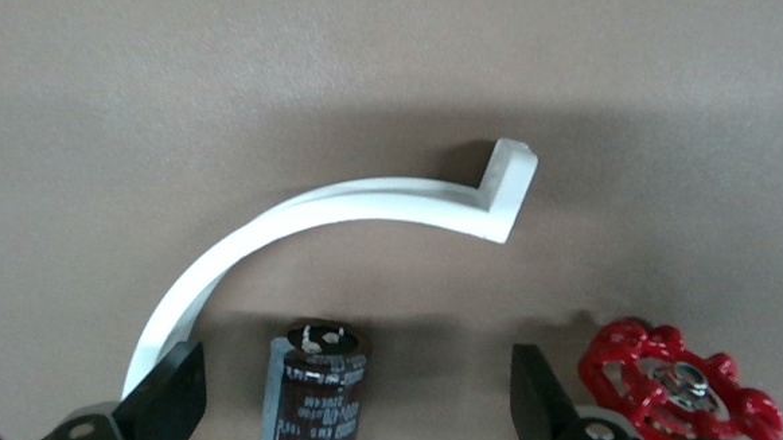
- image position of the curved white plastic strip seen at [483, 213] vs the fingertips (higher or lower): Higher.
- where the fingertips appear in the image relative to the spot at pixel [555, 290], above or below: Below.
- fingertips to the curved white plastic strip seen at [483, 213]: Right 36 mm; up 54 mm; back 18 mm.
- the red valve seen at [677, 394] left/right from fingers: Right 85 mm.
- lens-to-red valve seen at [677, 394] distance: 134 mm.
